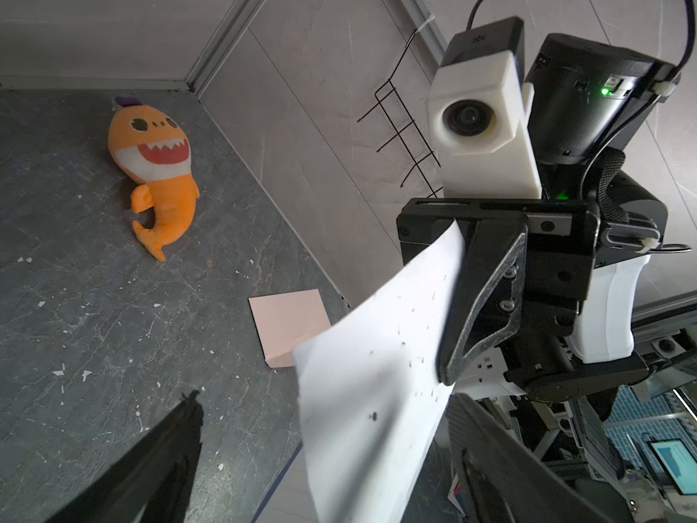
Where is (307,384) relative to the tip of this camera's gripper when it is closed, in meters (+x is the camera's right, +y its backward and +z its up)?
(-0.001, 0.031, 0.021)

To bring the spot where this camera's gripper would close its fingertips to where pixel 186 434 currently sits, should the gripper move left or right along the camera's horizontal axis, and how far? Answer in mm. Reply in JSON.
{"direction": "left", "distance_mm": 41}

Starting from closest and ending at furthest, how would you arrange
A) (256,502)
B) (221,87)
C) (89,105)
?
(256,502) → (89,105) → (221,87)

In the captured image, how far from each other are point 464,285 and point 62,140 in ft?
1.849

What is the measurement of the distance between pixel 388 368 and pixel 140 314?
1.380ft

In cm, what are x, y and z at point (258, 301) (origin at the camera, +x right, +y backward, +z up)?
(-17.8, -56.4, -7.3)

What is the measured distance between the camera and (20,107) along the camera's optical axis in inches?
14.22

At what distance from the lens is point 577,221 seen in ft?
0.516

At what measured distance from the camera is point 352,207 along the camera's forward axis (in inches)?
30.50

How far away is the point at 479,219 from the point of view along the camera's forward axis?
0.161 metres

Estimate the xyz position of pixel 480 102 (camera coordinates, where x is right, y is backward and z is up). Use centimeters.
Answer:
(5.4, -12.4, 6.2)

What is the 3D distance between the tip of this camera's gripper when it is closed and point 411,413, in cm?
3.3

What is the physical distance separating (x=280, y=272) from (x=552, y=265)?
1.822 ft

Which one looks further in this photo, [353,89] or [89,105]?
[353,89]

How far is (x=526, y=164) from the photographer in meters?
0.148

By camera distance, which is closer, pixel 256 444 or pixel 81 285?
pixel 81 285

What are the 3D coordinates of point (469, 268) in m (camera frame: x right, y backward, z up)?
(0.058, -0.147, -0.003)

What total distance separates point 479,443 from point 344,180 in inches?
27.89

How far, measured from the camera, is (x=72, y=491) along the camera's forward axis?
27.3 centimetres

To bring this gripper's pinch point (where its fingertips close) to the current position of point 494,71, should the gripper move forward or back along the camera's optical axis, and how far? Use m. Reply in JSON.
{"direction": "forward", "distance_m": 0.020}

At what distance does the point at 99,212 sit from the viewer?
39.1 cm

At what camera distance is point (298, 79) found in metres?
0.669

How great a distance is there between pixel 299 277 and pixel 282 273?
2.17 inches

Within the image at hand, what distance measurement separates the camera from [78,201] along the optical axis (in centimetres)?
37.6

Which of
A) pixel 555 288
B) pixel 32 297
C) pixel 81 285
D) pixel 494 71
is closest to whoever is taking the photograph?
pixel 494 71

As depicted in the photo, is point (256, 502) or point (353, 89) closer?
point (256, 502)

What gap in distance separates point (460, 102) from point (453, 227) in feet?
0.167
